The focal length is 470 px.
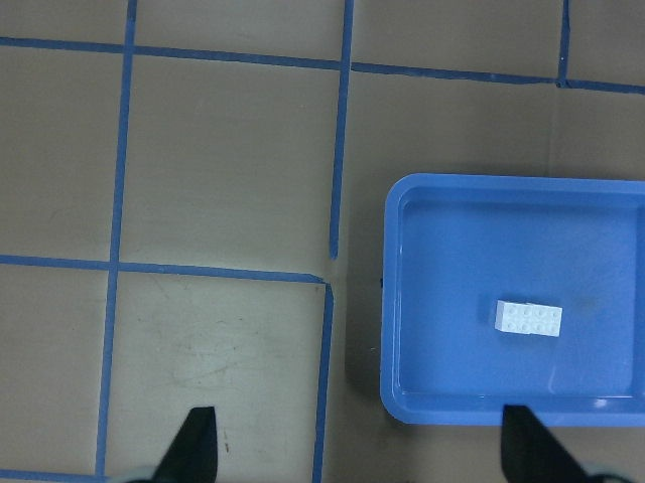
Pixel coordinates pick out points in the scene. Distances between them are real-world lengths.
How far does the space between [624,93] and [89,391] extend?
695mm

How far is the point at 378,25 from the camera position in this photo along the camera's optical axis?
1.735 ft

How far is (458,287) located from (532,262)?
9.0 centimetres

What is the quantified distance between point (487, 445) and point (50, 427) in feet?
1.61

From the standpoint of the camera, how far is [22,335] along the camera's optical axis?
0.52 meters

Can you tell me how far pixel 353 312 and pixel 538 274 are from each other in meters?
0.21

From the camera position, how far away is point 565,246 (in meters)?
0.53

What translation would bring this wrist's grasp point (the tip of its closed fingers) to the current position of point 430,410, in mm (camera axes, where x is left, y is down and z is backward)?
(-100, 120, -337)

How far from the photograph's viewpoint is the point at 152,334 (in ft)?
1.71

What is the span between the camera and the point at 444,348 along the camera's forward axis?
20.75 inches

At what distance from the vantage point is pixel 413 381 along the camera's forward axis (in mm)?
526

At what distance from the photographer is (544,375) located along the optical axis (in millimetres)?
529

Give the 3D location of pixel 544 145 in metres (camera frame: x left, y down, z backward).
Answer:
(-0.250, -0.112, -0.532)

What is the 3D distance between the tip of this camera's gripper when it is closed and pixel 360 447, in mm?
405

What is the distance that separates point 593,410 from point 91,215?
59.5cm

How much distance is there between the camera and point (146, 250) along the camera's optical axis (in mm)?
523

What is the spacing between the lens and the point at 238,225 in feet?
1.72

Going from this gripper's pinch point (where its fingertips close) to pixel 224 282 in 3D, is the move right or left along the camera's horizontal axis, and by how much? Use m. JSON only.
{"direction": "left", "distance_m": 0.126}

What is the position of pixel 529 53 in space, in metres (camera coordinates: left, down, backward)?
(-0.233, -0.217, -0.532)

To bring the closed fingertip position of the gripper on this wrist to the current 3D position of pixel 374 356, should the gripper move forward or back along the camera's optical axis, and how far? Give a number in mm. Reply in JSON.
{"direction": "forward", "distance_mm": 366}

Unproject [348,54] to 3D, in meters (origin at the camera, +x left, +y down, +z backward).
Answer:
(-0.026, -0.213, -0.528)

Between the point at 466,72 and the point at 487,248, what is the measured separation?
20.1cm
